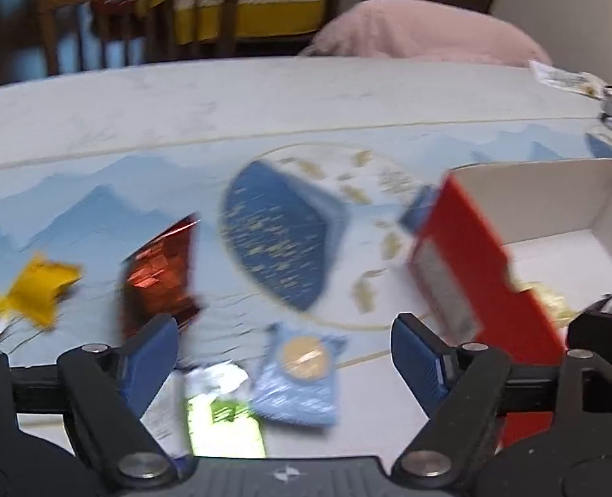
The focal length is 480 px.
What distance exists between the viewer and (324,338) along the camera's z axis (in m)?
0.366

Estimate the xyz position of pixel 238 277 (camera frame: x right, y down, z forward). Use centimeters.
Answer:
(-5.6, 2.5, 40.0)

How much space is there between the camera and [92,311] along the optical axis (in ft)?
1.153

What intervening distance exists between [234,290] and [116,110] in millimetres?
293

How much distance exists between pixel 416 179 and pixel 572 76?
1.979 feet

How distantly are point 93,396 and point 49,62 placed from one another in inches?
40.19

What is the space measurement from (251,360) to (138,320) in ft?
0.302

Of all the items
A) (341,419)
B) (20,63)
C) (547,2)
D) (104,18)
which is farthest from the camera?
(104,18)

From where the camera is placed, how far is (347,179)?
511 millimetres

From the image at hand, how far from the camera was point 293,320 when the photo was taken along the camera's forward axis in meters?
0.382

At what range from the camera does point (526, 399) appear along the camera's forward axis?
0.297 ft

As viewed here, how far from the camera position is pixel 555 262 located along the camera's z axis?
475mm

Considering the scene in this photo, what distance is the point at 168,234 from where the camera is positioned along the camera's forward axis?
0.328 metres

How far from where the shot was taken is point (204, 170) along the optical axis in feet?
1.584

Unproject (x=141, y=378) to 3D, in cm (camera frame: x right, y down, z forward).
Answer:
(-3.9, 3.2, 10.9)

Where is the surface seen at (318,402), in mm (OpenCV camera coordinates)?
(9, 105, 319)

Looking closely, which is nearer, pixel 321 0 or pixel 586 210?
pixel 586 210

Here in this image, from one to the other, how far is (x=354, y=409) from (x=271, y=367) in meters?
0.068

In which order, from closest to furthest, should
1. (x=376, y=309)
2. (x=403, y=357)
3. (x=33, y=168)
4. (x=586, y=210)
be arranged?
(x=403, y=357) < (x=376, y=309) < (x=33, y=168) < (x=586, y=210)

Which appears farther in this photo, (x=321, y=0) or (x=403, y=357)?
(x=321, y=0)

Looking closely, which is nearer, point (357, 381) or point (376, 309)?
point (357, 381)

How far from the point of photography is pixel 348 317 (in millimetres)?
393

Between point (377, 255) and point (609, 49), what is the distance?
3.184 feet
